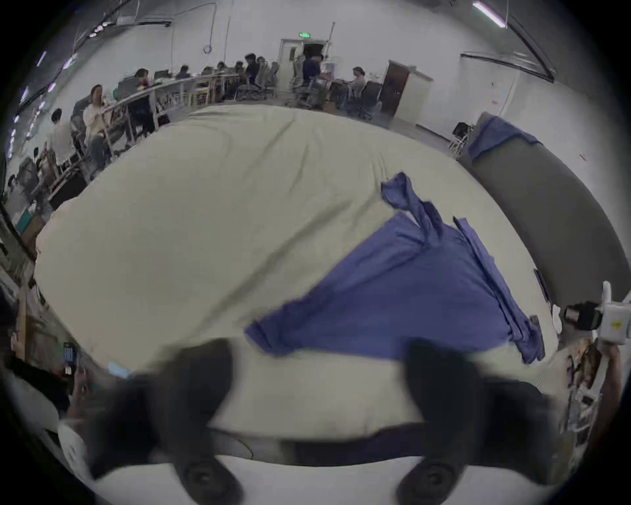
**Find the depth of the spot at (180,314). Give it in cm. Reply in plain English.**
From where the picture was taken, the spot at (180,314) is about 20.4 centimetres away.

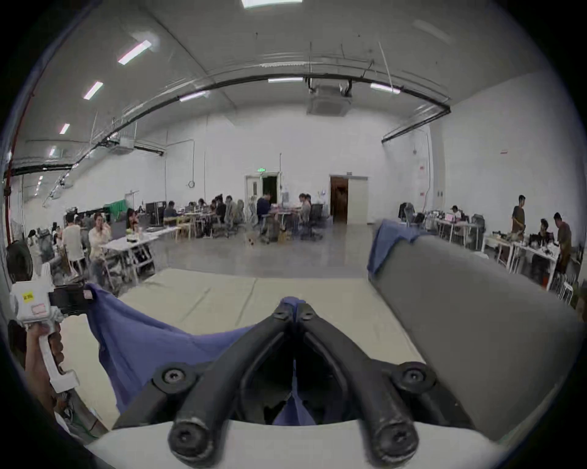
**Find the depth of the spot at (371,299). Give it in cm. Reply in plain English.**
From where the picture was taken, the spot at (371,299) is about 106.0 centimetres away.

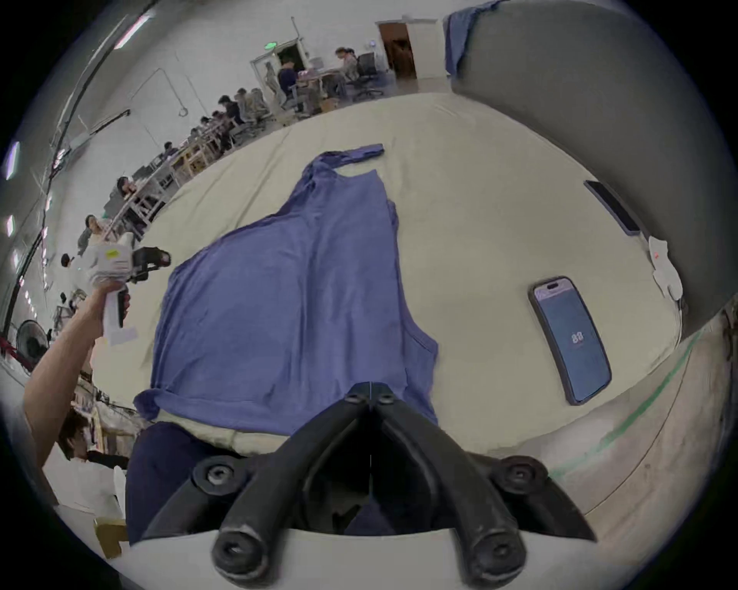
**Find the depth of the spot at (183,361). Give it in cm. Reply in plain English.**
From where the picture was taken, the spot at (183,361) is about 27.8 centimetres away.

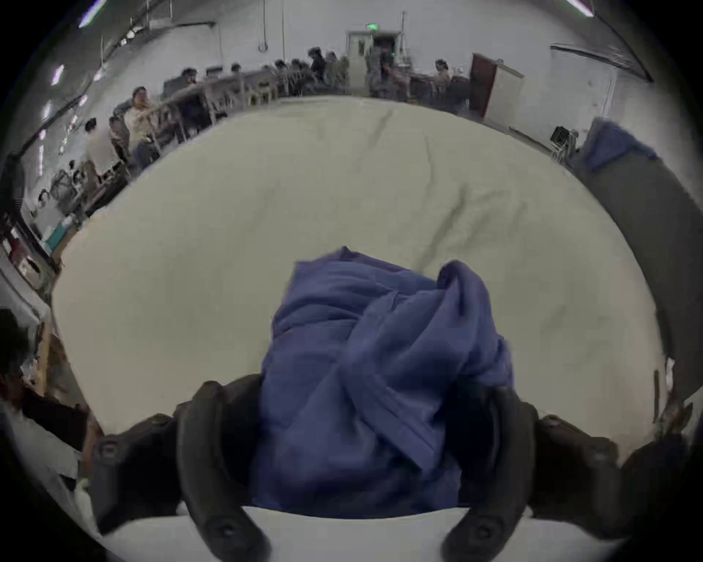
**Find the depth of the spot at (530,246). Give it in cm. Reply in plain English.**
From where the picture was taken, the spot at (530,246) is about 20.0 centimetres away.

